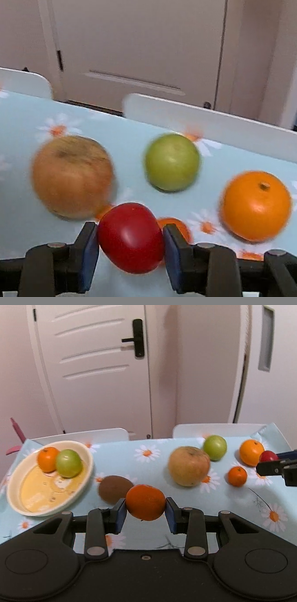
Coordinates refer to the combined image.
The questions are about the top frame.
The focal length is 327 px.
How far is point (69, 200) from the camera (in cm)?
24.8
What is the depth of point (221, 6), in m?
1.029
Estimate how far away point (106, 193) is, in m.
0.262
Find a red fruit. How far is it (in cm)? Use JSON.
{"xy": [132, 237], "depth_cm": 12.8}
